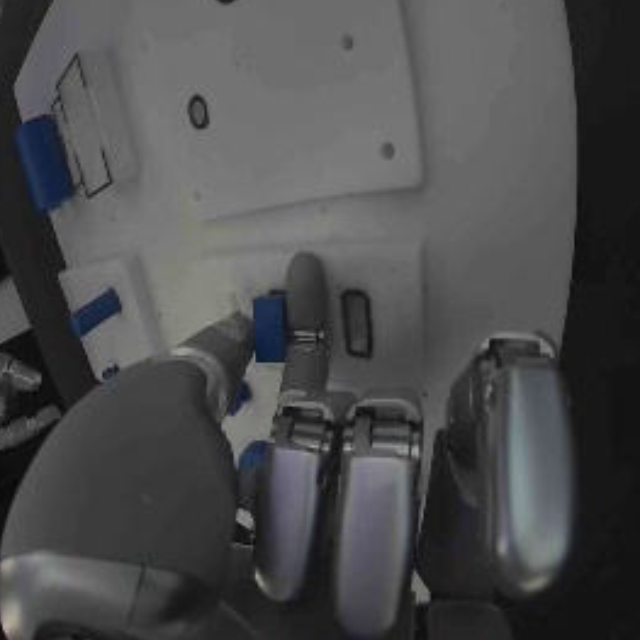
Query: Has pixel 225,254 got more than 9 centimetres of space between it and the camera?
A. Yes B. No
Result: A. Yes
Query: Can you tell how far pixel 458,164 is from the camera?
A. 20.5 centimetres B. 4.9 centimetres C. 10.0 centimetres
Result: C. 10.0 centimetres
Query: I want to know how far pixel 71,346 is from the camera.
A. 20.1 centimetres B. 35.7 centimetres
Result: B. 35.7 centimetres
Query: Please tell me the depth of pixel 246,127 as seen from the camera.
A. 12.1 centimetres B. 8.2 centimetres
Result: A. 12.1 centimetres
